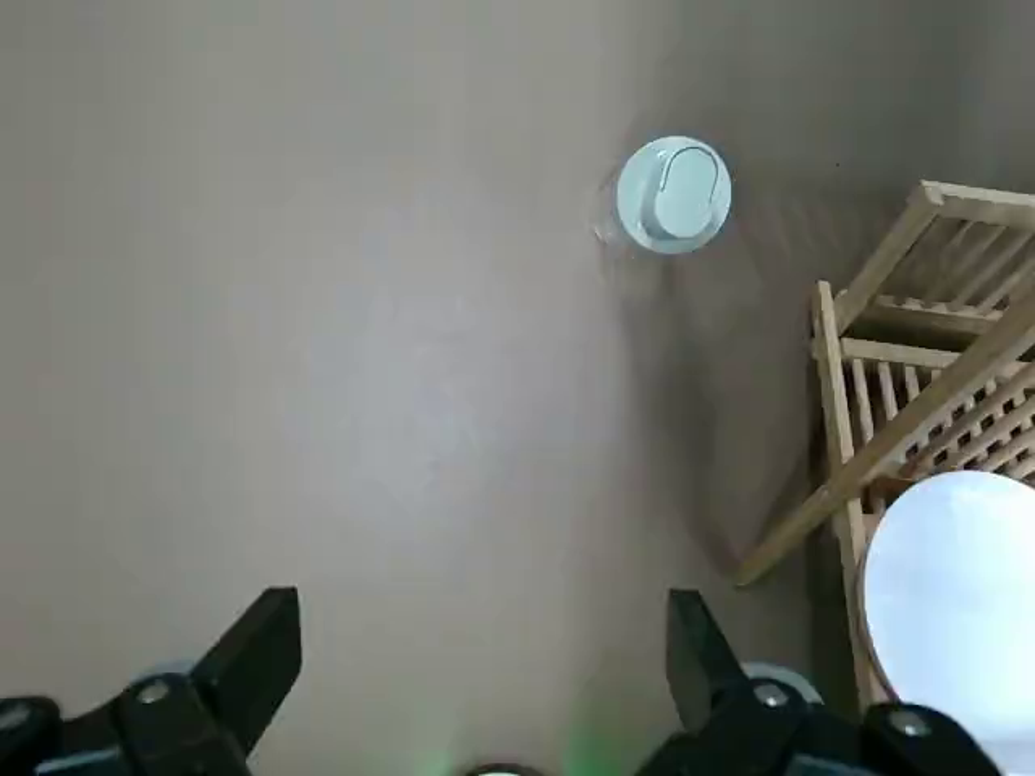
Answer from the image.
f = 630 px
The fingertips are 435 mm off the table.
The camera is 575 mm above the table.
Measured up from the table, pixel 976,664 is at 213 mm.
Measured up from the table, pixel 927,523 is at 178 mm.
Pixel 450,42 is 0 mm above the table.
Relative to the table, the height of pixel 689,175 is 251 mm.
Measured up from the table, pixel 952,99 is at 0 mm.
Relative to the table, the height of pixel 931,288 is 52 mm.
